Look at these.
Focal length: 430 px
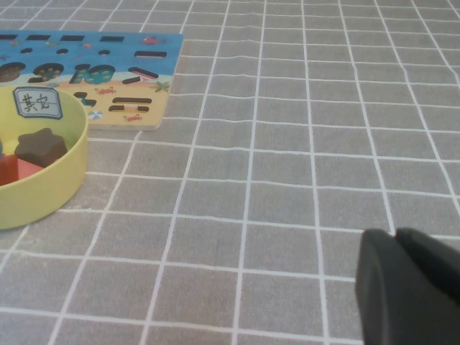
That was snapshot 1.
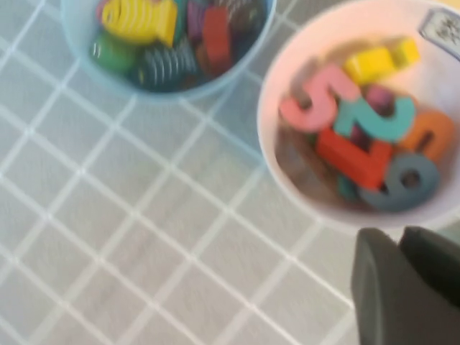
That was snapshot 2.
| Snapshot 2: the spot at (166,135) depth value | 28.3 cm. |
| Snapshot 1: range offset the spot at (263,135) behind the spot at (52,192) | 7.9 cm. |
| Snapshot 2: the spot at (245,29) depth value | 25.0 cm. |
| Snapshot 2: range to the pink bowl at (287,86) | 23.8 cm. |
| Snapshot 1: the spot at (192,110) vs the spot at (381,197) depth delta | 8.9 cm. |
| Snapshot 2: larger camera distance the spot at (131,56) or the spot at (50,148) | The spot at (50,148). |
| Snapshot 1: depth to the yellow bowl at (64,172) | 28.9 cm. |
